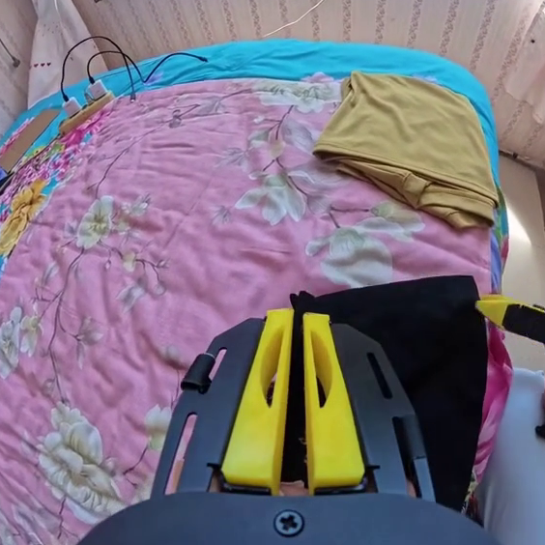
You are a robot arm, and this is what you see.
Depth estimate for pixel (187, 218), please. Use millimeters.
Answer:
382 mm
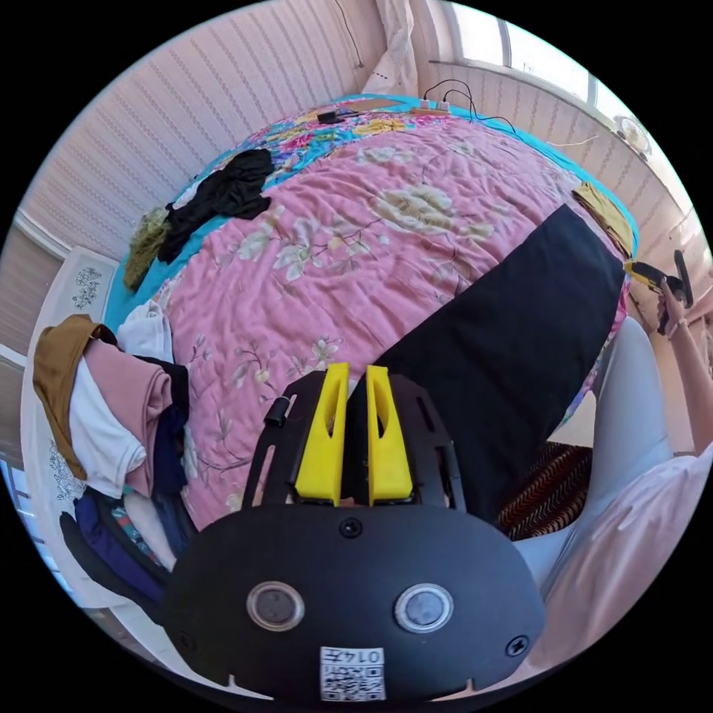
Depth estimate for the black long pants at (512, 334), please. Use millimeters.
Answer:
246 mm
